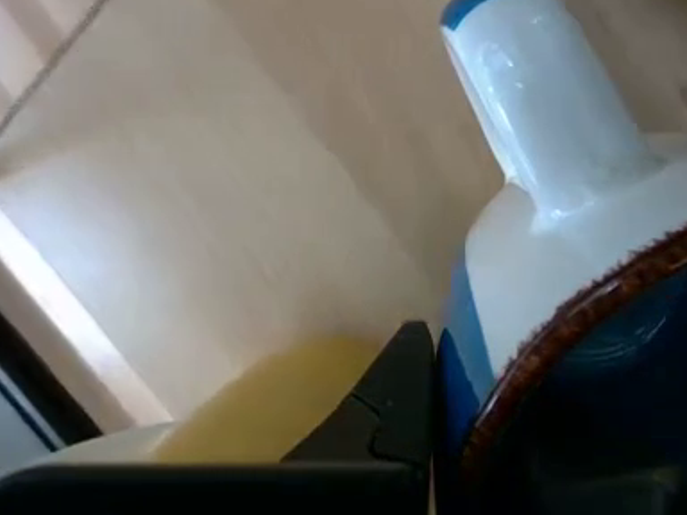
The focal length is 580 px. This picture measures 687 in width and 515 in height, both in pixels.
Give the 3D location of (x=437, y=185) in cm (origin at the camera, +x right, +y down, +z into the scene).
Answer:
(2.7, -2.1, 16.5)

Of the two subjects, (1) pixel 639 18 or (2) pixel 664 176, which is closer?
(2) pixel 664 176

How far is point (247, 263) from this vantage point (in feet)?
0.647

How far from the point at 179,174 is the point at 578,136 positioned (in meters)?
0.148

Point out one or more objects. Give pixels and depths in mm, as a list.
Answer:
- pale blue handle (539, 84): 74 mm

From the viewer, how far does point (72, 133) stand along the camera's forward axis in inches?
8.10

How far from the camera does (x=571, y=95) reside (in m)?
0.073

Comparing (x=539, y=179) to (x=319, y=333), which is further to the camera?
(x=319, y=333)

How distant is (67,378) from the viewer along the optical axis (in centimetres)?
32.0

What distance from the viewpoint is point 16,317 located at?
318mm

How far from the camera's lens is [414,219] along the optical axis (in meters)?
0.171

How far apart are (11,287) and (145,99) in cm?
17.4

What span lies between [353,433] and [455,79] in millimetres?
115

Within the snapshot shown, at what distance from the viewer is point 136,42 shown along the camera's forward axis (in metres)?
0.185

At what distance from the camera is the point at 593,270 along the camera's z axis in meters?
0.063

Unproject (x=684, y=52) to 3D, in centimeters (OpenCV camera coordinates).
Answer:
(10.6, -6.4, 16.9)

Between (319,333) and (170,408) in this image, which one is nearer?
(319,333)

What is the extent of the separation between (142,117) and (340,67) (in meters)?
0.071
